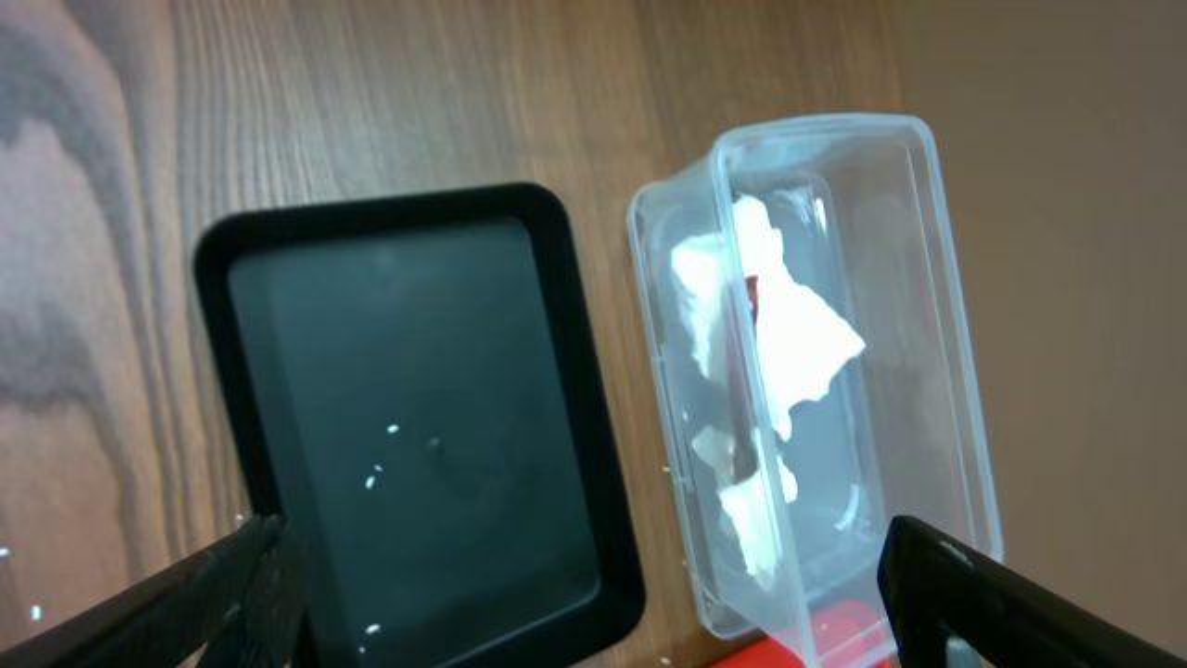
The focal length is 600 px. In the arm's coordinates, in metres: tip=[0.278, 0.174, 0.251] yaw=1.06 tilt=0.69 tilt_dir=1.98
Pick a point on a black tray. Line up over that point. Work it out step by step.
Black tray: at (397, 321)
Going straight down, the gripper lands at: (377, 425)
Error right in the image ≈ 0.010 m
Error up in the image ≈ 0.058 m
Image right, in the arm's axes = (cos(yaw), sin(yaw)) = (cos(1.06), sin(1.06)) = (0.489, 0.872)
Image up, in the arm's axes = (-sin(yaw), cos(yaw)) = (-0.872, 0.489)
Move = error right × image right + error up × image up = 0.010 × (0.489, 0.872) + 0.058 × (-0.872, 0.489) = (-0.046, 0.037) m
Goal = tip + move = (0.278, 0.174) + (-0.046, 0.037) = (0.232, 0.211) m
Distance to move = √((-0.046)² + 0.037²) = 0.059 m
Lined up before moving (within 0.02 m)? 0.059 ≥ 0.02, so no
